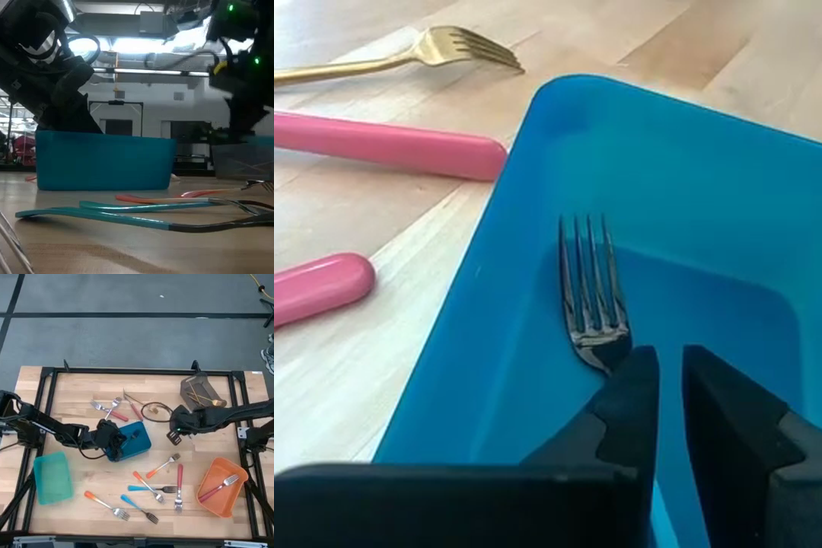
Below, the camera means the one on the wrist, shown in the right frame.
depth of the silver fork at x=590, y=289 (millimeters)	182
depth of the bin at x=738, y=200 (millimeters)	172
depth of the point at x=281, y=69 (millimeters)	240
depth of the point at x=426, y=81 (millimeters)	246
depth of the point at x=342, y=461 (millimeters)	147
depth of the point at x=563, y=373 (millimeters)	167
